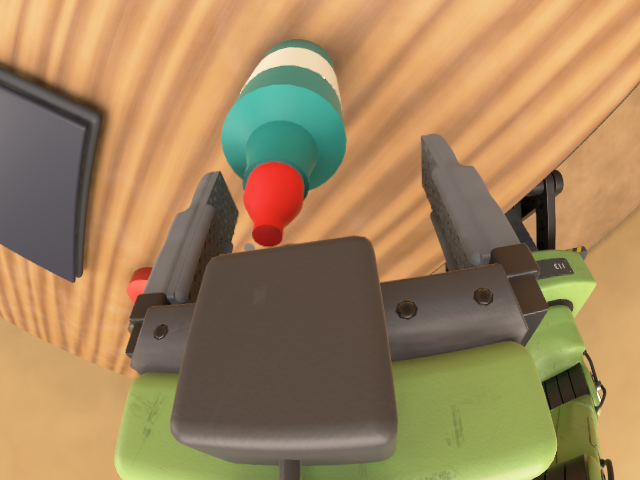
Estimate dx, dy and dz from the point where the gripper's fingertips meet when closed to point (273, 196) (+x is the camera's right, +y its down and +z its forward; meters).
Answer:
(-0.017, 0.017, -0.047)

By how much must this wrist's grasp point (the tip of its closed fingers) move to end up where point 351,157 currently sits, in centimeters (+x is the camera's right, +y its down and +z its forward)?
(2.8, -4.5, 14.0)

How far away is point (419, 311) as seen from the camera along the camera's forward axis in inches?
2.65

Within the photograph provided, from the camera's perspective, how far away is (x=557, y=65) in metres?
0.216

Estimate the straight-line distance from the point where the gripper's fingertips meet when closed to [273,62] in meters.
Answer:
0.073

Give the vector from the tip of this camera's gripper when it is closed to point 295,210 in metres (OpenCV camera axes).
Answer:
(-0.010, 0.021, -0.040)

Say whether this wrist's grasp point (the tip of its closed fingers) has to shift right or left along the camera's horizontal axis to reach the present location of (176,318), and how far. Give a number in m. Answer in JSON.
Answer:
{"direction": "left", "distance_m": 0.039}

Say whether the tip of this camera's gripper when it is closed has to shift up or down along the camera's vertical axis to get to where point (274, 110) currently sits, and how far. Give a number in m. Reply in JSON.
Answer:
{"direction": "up", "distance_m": 0.024}

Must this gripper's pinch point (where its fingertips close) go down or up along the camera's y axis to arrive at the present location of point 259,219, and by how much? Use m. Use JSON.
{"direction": "down", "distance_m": 0.024}

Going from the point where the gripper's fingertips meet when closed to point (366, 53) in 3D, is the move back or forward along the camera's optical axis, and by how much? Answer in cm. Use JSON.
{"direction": "forward", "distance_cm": 7.3}

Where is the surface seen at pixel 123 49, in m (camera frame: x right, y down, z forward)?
(-0.166, -0.161, 0.211)

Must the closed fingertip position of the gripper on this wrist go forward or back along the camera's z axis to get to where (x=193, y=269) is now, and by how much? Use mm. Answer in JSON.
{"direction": "back", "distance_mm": 46}

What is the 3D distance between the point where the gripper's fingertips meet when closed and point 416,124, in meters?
0.159

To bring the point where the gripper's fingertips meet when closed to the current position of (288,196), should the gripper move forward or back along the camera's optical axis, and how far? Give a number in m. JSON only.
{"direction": "back", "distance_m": 0.044}

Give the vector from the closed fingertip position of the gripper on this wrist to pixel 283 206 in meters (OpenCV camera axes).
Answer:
(-0.014, 0.020, -0.046)

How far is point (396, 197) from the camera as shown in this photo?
12.90 inches

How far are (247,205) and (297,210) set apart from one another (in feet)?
0.058

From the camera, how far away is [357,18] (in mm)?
208

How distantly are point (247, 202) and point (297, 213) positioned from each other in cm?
1.8

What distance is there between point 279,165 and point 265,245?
1.19 inches
